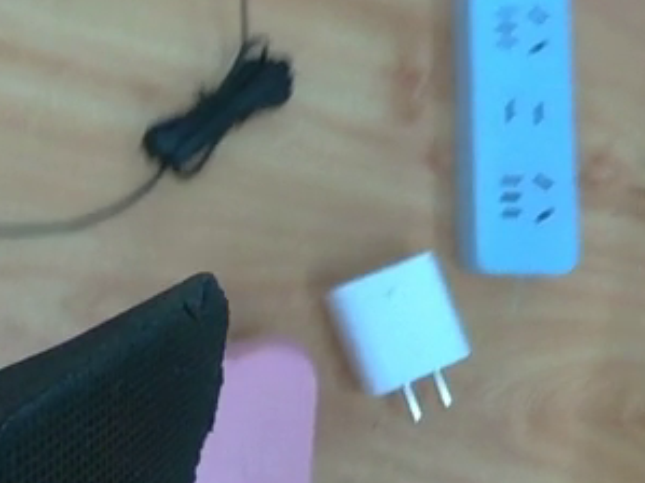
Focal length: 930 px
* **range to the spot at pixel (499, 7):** 369 millimetres
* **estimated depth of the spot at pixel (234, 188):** 367 millimetres
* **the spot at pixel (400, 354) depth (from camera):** 342 millimetres
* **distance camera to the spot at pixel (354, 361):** 347 millimetres
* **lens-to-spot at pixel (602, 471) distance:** 380 millimetres
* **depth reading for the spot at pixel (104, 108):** 362 millimetres
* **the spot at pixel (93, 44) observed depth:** 364 millimetres
